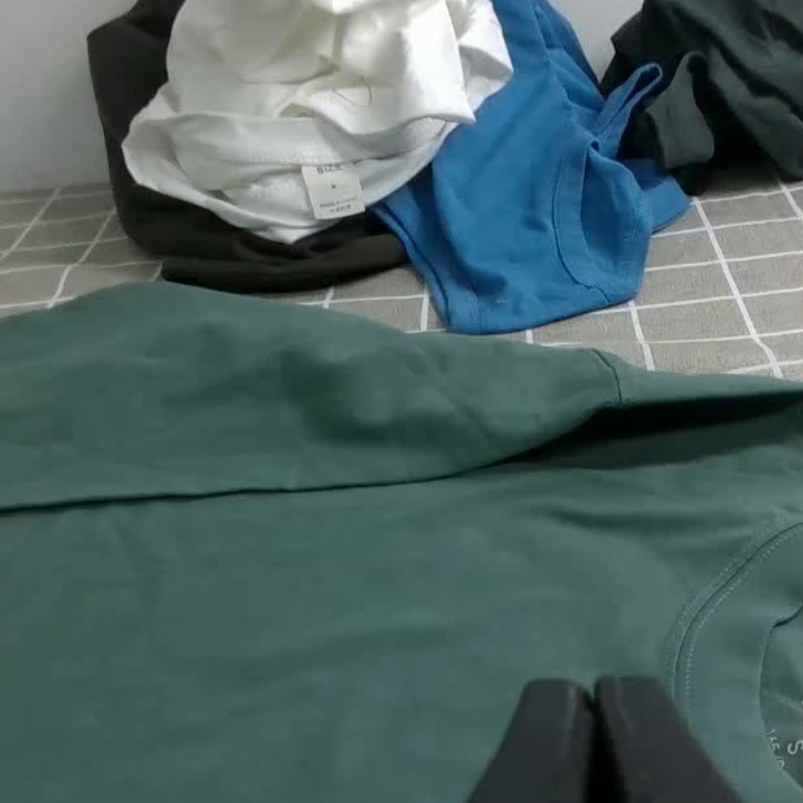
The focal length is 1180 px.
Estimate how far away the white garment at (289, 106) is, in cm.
63.3
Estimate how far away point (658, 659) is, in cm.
35.5
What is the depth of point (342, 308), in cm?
57.5
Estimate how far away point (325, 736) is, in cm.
34.2
